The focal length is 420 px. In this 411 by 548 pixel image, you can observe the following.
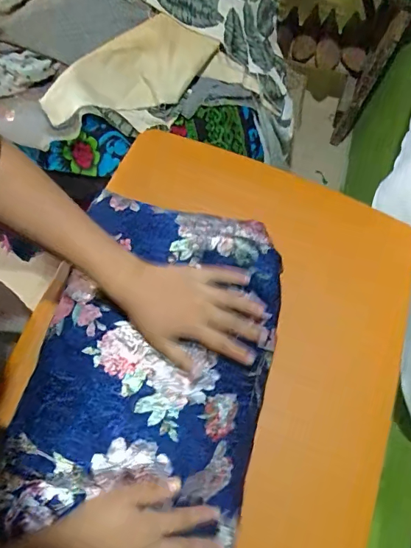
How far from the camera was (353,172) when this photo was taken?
1.569 metres

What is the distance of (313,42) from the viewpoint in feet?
4.493

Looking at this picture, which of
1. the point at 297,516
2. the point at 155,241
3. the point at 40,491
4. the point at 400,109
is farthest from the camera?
the point at 400,109

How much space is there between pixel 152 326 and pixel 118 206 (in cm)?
16.7

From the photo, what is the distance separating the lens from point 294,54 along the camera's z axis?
140.3 centimetres

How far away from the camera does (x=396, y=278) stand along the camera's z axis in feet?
2.259

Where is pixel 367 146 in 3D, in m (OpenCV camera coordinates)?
(0.559, -0.442, 1.457)

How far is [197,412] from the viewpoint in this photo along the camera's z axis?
1.415ft

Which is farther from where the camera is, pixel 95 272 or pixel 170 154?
pixel 170 154

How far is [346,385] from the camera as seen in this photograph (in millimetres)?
774

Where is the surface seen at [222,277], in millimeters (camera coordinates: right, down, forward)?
(18, 4, 447)

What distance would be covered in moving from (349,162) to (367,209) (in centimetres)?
99.3

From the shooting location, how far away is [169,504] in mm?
394

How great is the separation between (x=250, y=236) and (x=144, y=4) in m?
0.544

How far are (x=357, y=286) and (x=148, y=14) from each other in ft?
2.004

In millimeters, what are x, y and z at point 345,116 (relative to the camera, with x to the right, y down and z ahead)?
(492, -552, 1479)

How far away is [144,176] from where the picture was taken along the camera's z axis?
77.0cm

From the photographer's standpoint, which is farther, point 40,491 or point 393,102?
point 393,102

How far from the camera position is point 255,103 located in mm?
887

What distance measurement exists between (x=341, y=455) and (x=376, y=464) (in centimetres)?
6.0

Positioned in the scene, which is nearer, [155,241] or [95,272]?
[95,272]

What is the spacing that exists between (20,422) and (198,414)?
0.177 meters

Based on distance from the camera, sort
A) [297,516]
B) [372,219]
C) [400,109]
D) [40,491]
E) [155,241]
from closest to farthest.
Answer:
[40,491] → [155,241] → [372,219] → [297,516] → [400,109]
